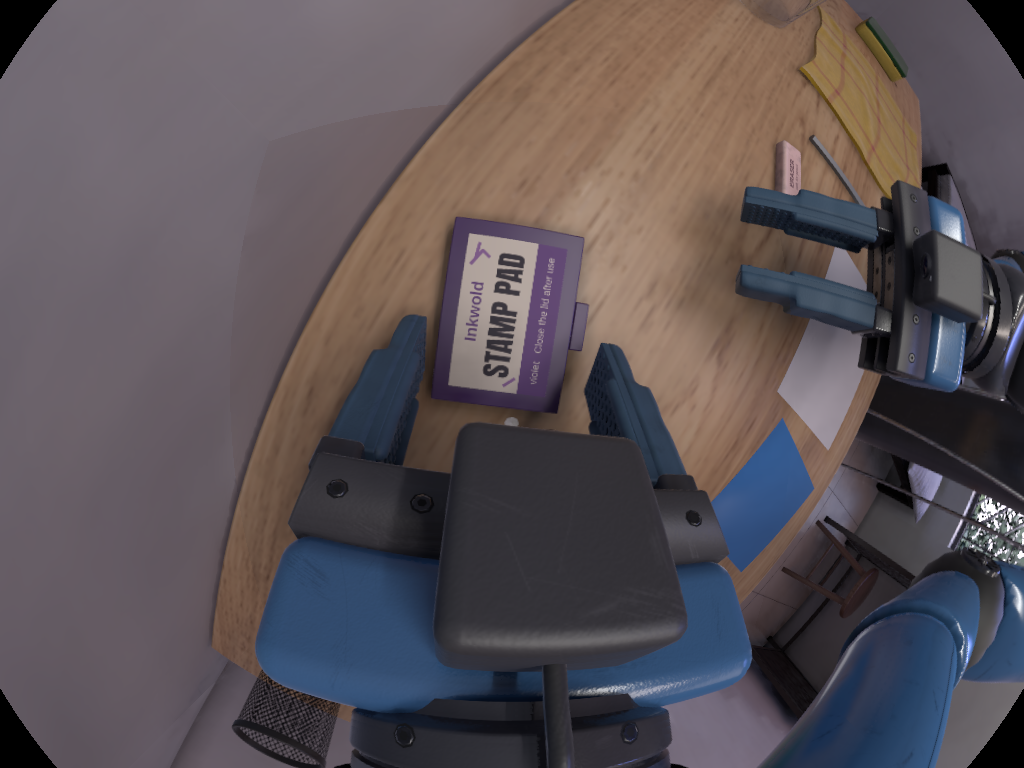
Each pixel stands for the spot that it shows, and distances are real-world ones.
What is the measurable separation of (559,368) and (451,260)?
2.92 inches

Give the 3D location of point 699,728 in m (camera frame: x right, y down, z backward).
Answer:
(0.628, 1.155, -0.682)

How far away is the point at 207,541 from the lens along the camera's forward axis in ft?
0.546

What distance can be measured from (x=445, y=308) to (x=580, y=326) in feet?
0.216

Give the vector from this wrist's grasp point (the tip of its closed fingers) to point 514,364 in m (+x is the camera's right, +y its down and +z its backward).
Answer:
(0.002, 0.003, -0.016)

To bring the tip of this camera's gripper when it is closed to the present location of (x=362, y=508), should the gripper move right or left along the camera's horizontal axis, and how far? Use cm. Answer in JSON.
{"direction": "left", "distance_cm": 2.8}

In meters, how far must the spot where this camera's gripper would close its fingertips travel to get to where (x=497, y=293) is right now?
0.032

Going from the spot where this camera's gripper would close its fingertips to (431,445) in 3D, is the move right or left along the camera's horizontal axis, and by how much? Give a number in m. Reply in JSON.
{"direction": "left", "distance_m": 0.044}

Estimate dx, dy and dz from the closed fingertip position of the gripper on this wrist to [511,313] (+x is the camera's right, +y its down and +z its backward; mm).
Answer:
(0, -21, -11)

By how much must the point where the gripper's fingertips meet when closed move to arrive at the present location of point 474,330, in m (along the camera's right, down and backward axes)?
(-0.017, -0.013, -0.011)

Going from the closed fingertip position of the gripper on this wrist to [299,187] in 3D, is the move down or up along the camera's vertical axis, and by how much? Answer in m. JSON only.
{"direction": "up", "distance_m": 0.060}

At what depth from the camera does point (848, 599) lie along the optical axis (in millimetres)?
902

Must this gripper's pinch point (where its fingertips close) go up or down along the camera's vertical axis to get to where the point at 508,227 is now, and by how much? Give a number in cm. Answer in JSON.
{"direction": "up", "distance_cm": 6.2}

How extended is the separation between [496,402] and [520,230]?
0.278 ft

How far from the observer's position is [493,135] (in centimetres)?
16.3

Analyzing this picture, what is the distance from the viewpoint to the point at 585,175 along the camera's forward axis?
17.1cm

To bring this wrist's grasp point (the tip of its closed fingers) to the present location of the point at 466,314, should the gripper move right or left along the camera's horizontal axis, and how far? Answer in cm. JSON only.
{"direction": "left", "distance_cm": 2.1}

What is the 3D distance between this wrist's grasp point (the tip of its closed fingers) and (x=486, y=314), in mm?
25

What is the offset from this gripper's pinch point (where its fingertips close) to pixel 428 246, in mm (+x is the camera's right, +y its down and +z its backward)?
(-42, -58, -14)

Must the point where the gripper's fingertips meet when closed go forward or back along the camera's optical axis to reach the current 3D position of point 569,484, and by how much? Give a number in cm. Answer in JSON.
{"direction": "back", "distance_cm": 10.9}
